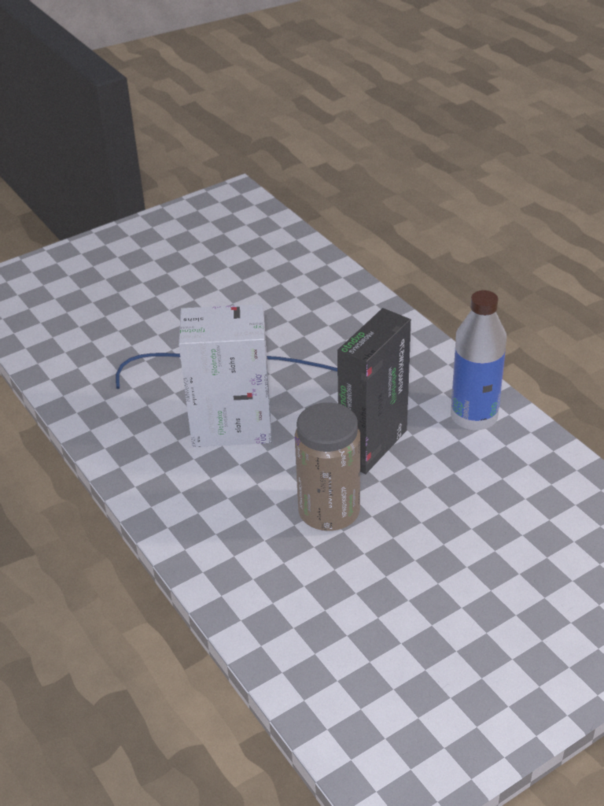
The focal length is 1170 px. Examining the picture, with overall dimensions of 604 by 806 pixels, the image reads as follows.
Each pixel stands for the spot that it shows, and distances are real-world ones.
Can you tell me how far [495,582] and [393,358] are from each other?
10.51 inches

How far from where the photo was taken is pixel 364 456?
1340mm

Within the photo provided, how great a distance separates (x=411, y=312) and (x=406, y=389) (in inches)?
9.78

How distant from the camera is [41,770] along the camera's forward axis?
179.6 cm

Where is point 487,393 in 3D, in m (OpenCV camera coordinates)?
(0.216, -0.011, 1.371)

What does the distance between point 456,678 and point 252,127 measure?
7.815ft

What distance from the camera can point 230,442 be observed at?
139.9cm

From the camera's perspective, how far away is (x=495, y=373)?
4.450 ft

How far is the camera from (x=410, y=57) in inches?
140.41

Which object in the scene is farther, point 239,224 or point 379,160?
point 379,160

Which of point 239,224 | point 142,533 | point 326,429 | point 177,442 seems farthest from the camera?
point 239,224

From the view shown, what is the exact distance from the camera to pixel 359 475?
1.265 meters

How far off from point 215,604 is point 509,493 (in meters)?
0.358

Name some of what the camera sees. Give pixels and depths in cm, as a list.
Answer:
- jar (328,466): 122.1 cm
- bottle (478,364): 134.1 cm

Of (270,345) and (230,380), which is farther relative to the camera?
(270,345)

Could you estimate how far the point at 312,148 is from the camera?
3.178 m

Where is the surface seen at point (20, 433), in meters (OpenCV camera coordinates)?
(-0.568, 0.061, 2.366)

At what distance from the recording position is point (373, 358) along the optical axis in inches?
49.44
